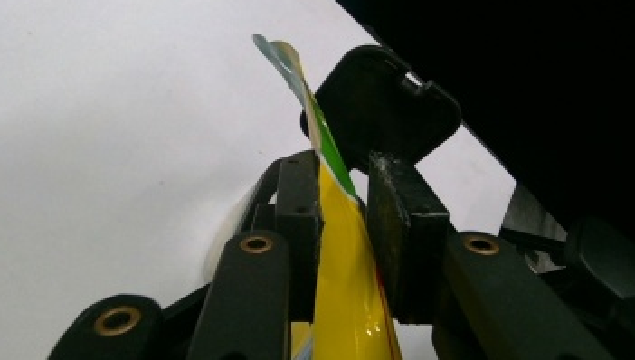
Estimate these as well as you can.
[request] Work out how far the spot at (232, 75) is from the camera's viewpoint.
[reply] I'd say 34.5 cm.
[request] For this image, determine the depth of the spot at (94, 47).
[reply] The depth is 29.3 cm.
[request] Which of these two is further from the camera: the spot at (89, 31), the spot at (500, 205)?
[reply] Farther: the spot at (500, 205)
